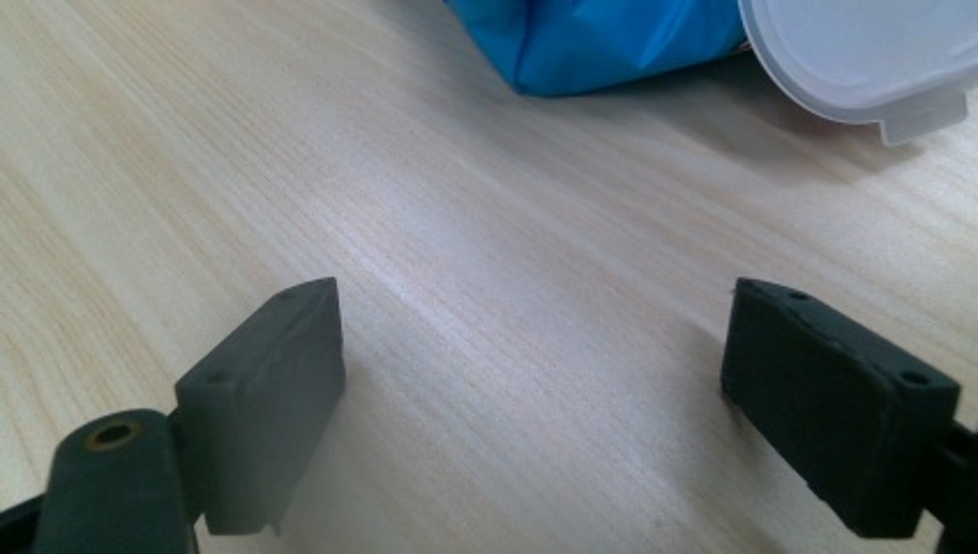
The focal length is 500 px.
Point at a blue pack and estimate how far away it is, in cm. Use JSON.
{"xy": [566, 47], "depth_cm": 12.3}
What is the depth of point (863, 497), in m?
0.06
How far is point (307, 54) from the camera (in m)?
0.15
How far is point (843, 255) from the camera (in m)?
0.12
